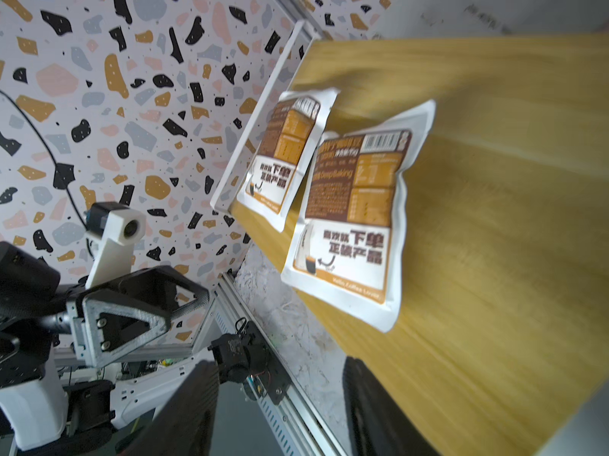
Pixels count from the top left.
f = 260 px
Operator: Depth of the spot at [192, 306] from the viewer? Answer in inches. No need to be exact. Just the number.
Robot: 11
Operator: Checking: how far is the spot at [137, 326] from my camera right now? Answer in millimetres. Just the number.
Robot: 227
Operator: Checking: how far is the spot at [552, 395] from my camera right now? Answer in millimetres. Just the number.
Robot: 110
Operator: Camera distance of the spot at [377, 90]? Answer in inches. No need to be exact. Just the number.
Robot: 8
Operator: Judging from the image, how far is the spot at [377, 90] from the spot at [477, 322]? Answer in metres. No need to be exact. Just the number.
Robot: 0.16
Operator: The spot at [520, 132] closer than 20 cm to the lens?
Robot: yes
